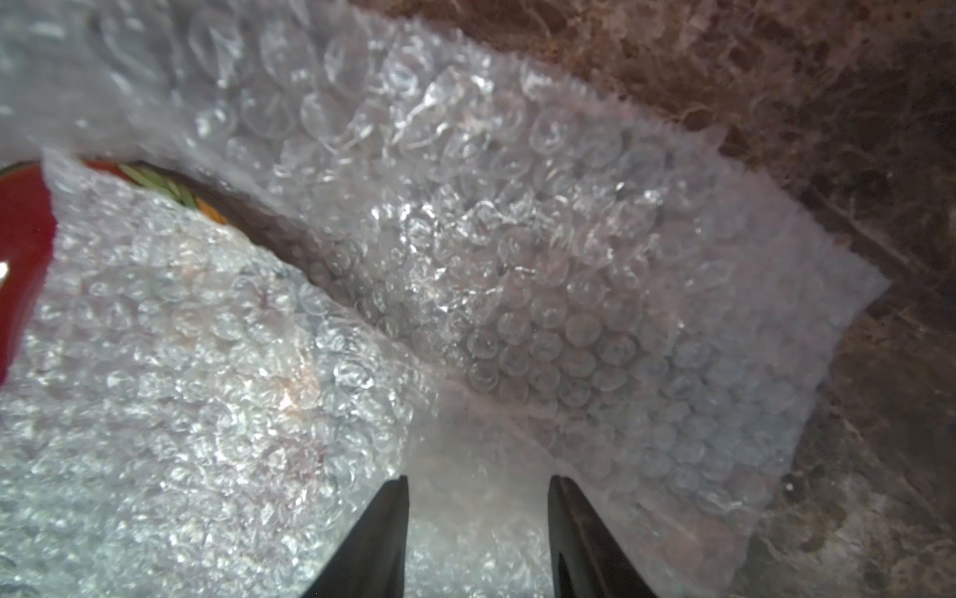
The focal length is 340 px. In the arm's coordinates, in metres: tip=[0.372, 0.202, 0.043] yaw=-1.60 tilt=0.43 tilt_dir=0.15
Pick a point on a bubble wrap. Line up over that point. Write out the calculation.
Bubble wrap: pixel (605, 279)
Where the gripper would land: (481, 454)
Gap right in the image ≈ 0.041 m
Gap up in the image ≈ 0.059 m
Image right, in the arm's axes = (cos(yaw), sin(yaw)) = (cos(-1.60), sin(-1.60)) = (-0.029, -1.000)
Image up, in the arm's axes = (-sin(yaw), cos(yaw)) = (1.000, -0.029)
Move = gap right × image right + gap up × image up = 0.041 × (-0.029, -1.000) + 0.059 × (1.000, -0.029) = (0.058, -0.043) m
Goal = tip + move = (0.372, 0.202) + (0.058, -0.043) = (0.430, 0.159) m
Length of the move = √(0.058² + (-0.043)²) = 0.072 m
Lined up to begin with (within 0.02 m)? 0.072 ≥ 0.02, so no
